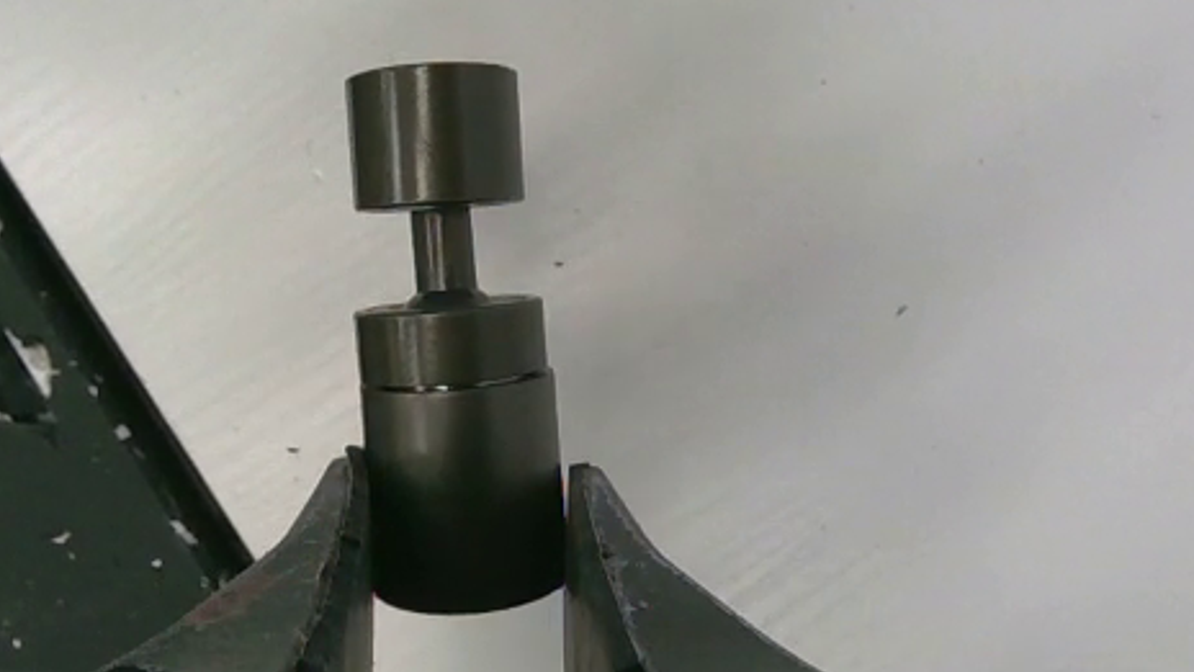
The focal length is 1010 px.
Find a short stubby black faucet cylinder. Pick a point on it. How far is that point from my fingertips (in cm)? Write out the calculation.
Where the fingertips would meet: at (484, 488), depth: about 14.9 cm
Short stubby black faucet cylinder: at (454, 366), depth: about 12.8 cm
Forward = object depth - fingertip depth = 12.8 - 14.9 = -2.1 cm
Right of the fingertips: about -0.3 cm
Down from the fingertips: about -1.8 cm
Distance = sqrt(forward^2 + right^2 + down^2) = sqrt((-2.1)^2 + (-0.3)^2 + (-1.8)^2) = 2.8 cm
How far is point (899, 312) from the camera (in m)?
0.189
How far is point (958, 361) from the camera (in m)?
0.189
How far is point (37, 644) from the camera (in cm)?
19.3
